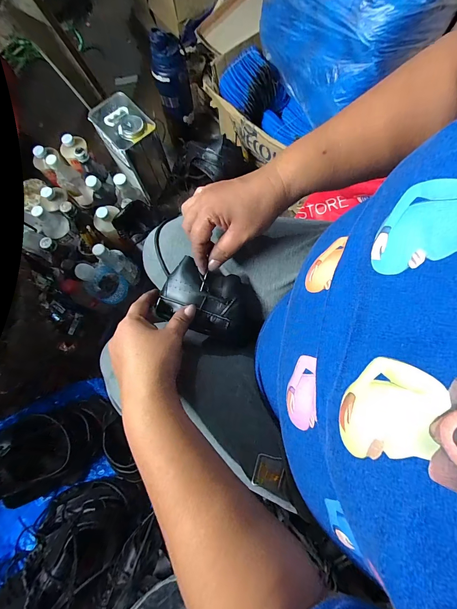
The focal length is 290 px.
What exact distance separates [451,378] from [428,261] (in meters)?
0.058

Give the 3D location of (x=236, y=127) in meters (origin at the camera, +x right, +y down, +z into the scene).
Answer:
(0.021, -0.460, 0.754)

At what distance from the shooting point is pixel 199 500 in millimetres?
200

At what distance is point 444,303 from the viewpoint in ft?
0.447

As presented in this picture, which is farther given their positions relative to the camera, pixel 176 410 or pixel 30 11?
pixel 30 11

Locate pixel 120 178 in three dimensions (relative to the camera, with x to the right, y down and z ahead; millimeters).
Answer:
(-261, -303, 701)

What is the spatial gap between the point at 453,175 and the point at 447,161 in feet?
0.033

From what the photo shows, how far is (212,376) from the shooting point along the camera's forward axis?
335 millimetres

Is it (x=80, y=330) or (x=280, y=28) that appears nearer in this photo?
(x=280, y=28)

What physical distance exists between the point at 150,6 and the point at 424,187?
115.0 cm

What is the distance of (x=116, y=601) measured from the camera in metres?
0.498

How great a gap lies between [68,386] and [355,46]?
916 mm

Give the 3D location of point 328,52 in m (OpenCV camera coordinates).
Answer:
(0.183, -0.461, 0.530)

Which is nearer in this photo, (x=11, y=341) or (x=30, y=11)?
(x=11, y=341)

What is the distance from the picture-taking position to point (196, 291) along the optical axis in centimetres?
33.9

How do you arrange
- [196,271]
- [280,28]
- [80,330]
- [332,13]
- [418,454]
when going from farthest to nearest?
1. [80,330]
2. [280,28]
3. [332,13]
4. [196,271]
5. [418,454]

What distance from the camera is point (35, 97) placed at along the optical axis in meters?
0.913

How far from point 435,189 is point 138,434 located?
258mm

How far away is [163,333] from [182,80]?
2.506 ft

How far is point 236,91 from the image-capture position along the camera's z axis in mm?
688

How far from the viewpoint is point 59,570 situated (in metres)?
0.535

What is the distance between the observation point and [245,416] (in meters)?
0.316

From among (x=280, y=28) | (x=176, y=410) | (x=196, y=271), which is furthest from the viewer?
(x=280, y=28)
